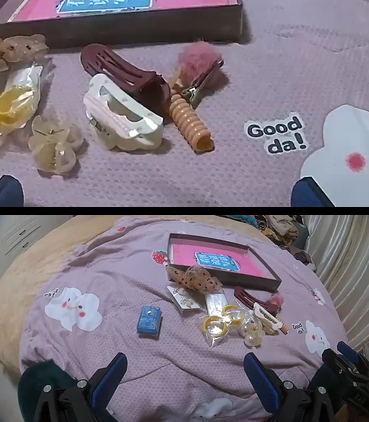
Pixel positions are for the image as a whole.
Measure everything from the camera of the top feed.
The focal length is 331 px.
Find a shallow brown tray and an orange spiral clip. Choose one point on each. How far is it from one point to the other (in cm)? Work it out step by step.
Shallow brown tray: pixel (118, 35), depth ≈ 33.3 cm
Orange spiral clip: pixel (191, 123), depth ≈ 24.8 cm
Difference across the image ≈ 10.4 cm
Depth difference = 33.3 − 24.8 = 8.5 cm
Distance = √(difference across the image² + depth difference²) = √(10.4² + 8.5²) = 13.4 cm
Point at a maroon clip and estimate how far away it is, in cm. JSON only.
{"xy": [122, 69], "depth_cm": 30.2}
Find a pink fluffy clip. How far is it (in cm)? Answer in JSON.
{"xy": [201, 63], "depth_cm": 27.4}
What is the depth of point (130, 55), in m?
0.326
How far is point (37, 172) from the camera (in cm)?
23.6
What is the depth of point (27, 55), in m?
0.304
